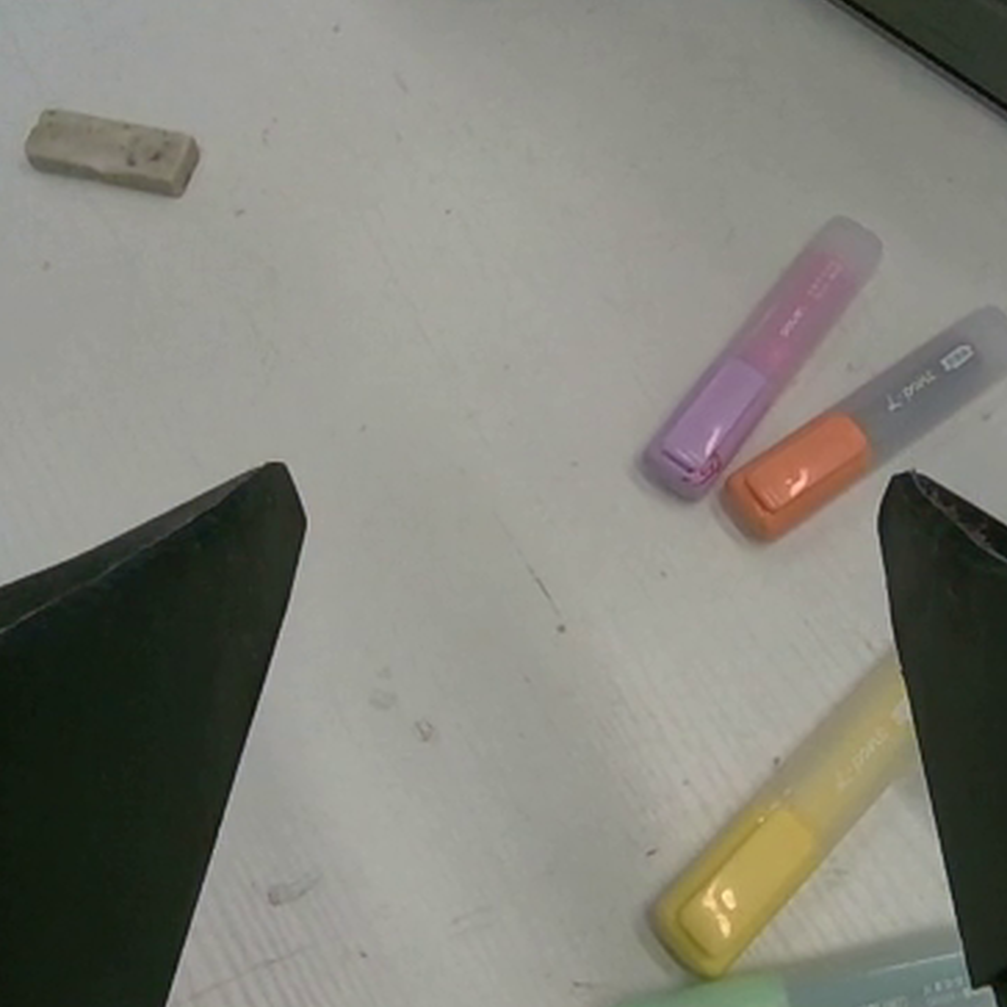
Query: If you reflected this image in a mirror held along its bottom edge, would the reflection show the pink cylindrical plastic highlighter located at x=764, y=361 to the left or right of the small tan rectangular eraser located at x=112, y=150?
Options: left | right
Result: right
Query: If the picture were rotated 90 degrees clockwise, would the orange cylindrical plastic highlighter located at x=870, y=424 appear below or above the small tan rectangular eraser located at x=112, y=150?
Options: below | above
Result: below
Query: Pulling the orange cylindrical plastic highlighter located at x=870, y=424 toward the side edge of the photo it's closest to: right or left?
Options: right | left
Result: right
